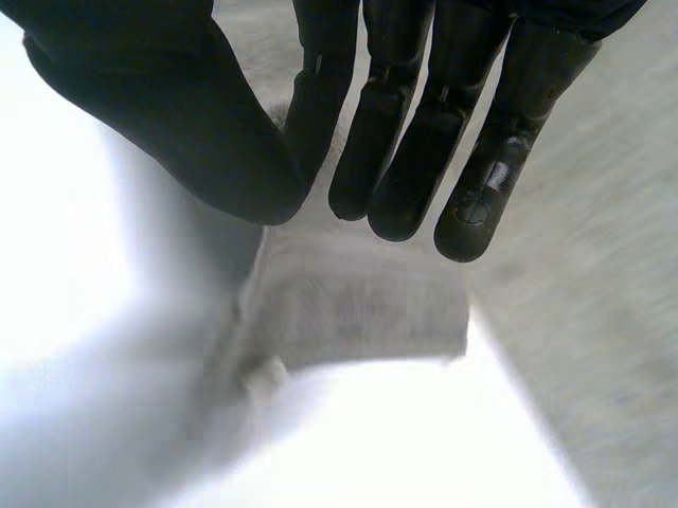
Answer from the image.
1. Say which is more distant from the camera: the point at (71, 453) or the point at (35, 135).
The point at (35, 135)
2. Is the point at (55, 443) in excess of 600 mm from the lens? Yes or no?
No
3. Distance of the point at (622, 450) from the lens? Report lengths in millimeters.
505 mm
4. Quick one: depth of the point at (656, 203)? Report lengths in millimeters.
484 mm
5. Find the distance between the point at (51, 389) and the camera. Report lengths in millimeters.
303 mm
